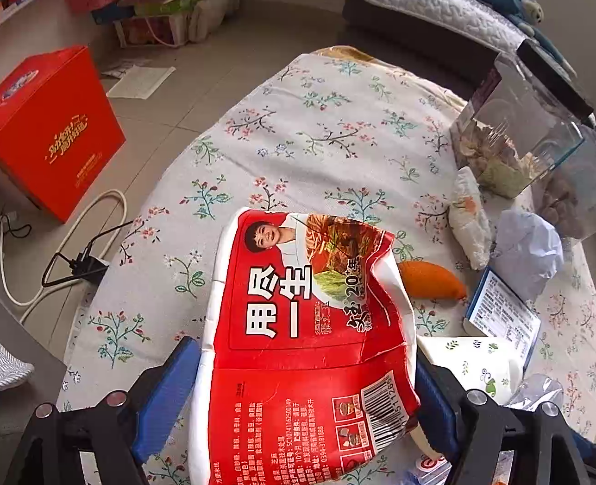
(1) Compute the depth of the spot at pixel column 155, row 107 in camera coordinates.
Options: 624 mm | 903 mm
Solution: 624 mm
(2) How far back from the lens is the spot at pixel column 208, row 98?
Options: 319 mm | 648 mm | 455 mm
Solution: 648 mm
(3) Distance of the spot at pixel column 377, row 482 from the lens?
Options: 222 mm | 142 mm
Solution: 142 mm
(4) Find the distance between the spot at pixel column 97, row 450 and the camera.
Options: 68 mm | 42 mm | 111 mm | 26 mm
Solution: 42 mm
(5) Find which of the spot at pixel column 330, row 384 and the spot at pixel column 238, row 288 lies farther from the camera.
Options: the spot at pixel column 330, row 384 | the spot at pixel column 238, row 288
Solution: the spot at pixel column 238, row 288
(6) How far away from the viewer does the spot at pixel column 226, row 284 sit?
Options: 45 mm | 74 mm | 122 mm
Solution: 122 mm
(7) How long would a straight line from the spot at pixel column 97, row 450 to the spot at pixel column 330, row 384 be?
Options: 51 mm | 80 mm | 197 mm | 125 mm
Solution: 80 mm
